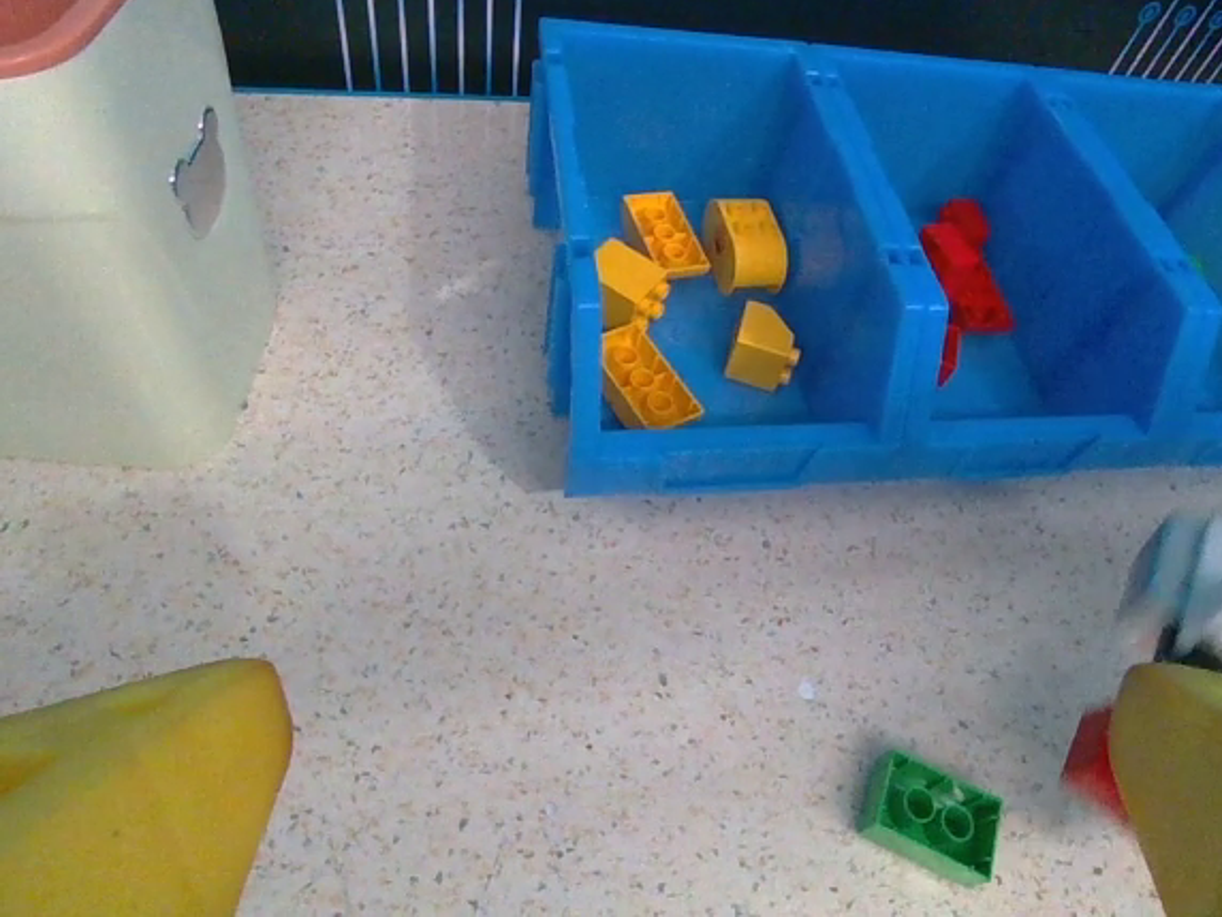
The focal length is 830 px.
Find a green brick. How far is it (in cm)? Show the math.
Position in the image: (923, 815)
Edges: (868, 789), (993, 848)
Apparent span = sqrt((993 - 868)**2 + (848 - 789)**2) = 138 px
True span ~ 5.2 cm
Depth = focal length * true span / apparent span = 830 * 5.2 / 138 = 31.3 cm
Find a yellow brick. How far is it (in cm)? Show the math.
Position in the image: (761, 360)
Edges: (754, 386), (777, 315)
Apparent span = sqrt((777 - 754)**2 + (386 - 315)**2) = 75 px
True span ~ 4.0 cm
Depth = focal length * true span / apparent span = 830 * 4.0 / 75 = 44.3 cm
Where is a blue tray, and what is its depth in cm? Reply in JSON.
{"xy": [1180, 274], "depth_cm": 40.7}
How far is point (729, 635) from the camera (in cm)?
37.1
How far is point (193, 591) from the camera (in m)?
0.336
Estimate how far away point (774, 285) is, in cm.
47.3
